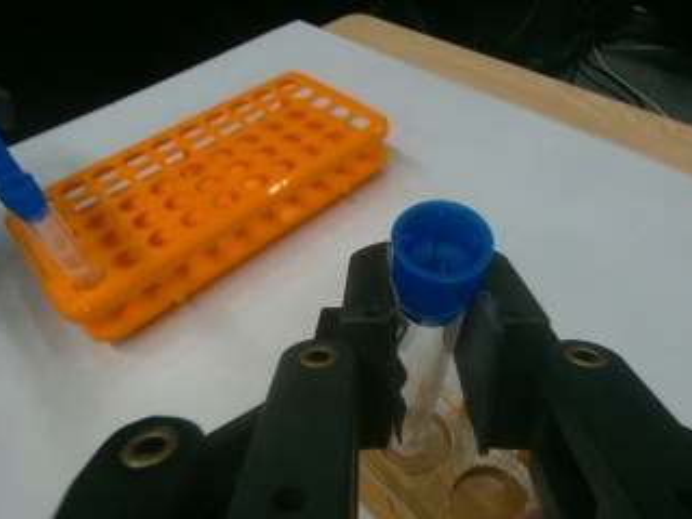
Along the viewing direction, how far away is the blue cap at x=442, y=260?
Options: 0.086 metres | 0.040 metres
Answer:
0.086 metres
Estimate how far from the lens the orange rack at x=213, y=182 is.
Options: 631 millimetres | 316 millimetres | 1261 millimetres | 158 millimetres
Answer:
316 millimetres
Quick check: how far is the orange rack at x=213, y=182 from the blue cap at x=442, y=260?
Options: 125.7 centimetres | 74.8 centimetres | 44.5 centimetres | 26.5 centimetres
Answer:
26.5 centimetres
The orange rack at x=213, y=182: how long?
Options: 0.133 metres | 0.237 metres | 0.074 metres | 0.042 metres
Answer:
0.237 metres
